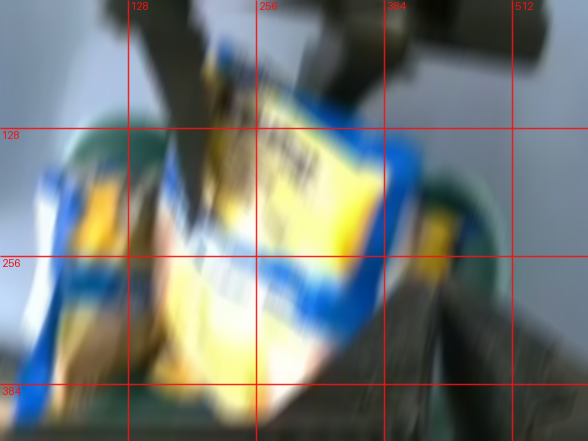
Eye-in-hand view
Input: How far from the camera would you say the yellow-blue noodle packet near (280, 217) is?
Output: 19 cm
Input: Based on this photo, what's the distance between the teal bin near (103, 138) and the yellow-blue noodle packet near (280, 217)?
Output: 13 cm
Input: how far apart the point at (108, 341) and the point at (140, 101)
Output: 15 cm
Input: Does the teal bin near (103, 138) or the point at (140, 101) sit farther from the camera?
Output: the point at (140, 101)
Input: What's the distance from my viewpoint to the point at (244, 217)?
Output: 20 cm
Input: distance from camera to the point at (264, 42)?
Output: 32 cm
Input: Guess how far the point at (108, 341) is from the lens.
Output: 26 cm
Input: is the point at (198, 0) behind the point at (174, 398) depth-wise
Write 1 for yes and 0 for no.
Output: 0
